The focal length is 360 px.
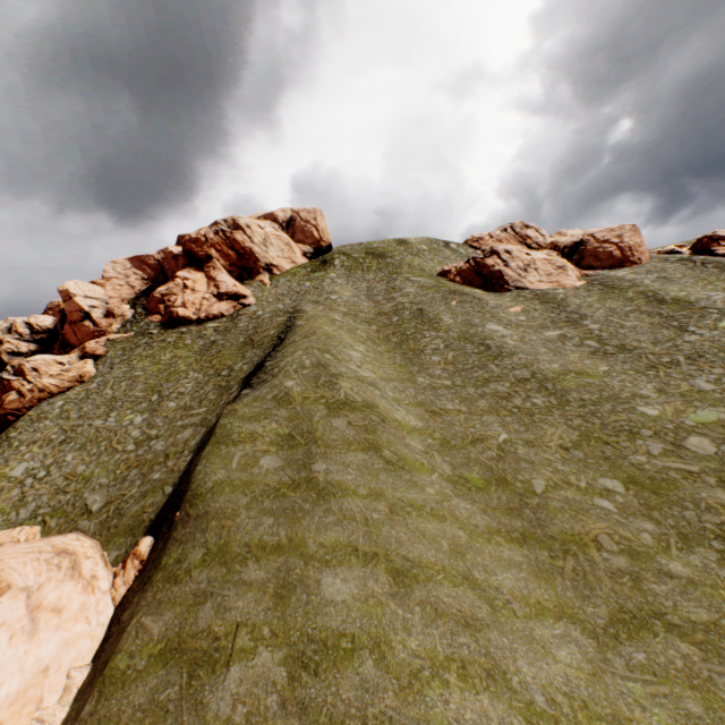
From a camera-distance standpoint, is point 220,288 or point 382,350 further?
point 220,288

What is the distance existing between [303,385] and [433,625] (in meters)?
15.5

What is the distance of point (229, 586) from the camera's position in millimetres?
12805

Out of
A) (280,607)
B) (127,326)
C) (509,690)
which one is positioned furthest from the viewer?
(127,326)

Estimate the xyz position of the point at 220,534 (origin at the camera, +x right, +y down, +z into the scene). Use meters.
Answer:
(-5.90, 7.13, 15.05)

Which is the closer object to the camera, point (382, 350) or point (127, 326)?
point (382, 350)

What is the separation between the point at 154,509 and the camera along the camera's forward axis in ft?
72.8

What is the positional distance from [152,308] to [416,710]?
55301 millimetres

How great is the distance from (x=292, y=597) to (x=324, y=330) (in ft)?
77.0

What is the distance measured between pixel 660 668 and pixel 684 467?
34.9 feet

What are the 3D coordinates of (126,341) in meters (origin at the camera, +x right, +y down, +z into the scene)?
(-30.77, -2.73, 47.22)

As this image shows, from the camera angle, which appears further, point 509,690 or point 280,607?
point 280,607

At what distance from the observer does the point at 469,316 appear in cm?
3759

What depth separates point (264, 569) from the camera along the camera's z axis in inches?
518

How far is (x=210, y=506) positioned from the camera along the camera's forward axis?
1634 centimetres

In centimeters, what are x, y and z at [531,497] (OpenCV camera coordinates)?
(831, 664, 1778)

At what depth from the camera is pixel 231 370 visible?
36.7 m

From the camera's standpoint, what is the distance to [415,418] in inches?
915

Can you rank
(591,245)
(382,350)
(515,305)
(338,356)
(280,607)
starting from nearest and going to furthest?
(280,607)
(338,356)
(382,350)
(515,305)
(591,245)

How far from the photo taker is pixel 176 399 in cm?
3525

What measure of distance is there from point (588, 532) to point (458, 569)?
666 centimetres

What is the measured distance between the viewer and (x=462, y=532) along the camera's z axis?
15.5m

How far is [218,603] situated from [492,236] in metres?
72.4
